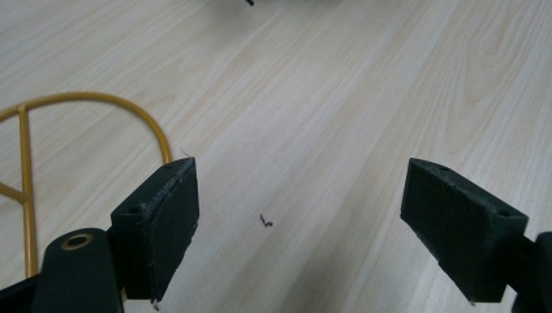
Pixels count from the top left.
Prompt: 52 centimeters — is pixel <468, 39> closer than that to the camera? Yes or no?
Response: Yes.

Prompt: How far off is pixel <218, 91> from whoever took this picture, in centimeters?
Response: 19.4

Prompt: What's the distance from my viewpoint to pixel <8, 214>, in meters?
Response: 0.154

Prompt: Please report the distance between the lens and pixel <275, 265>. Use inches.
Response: 5.3

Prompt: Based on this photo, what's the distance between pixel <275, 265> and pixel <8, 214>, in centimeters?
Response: 14.9

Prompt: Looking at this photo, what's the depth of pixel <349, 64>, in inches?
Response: 7.9

